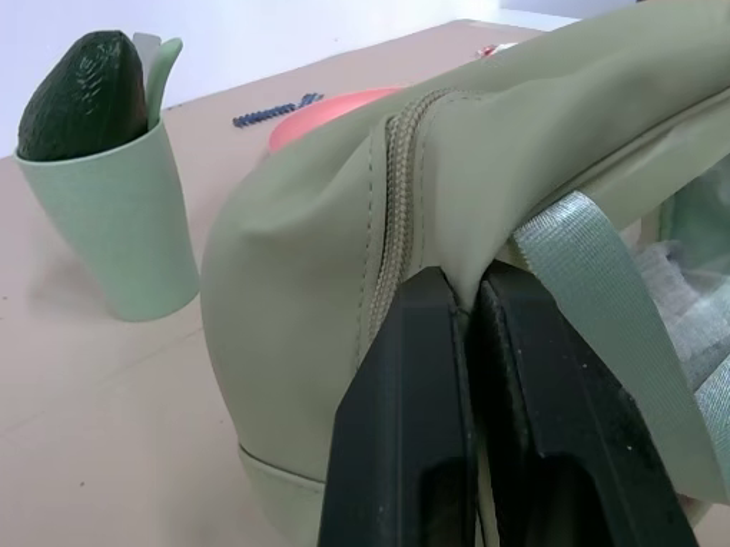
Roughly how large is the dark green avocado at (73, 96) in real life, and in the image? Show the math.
Actual span ~ 5.5 cm
Opposite edges: (27, 103), (143, 86)
Span in pixels = sqrt((143 - 27)**2 + (103 - 86)**2) = 117 px
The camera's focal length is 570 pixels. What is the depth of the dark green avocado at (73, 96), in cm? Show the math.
Distance = focal length * actual span / span in pixels = 570 * 5.5 / 117 = 26.8 cm
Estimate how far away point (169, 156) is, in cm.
30.2
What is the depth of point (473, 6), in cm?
89.2
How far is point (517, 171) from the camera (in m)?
0.098
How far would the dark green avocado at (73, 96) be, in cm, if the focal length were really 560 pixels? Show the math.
Distance = focal length * actual span / span in pixels = 560 * 5.5 / 117 = 26.3 cm
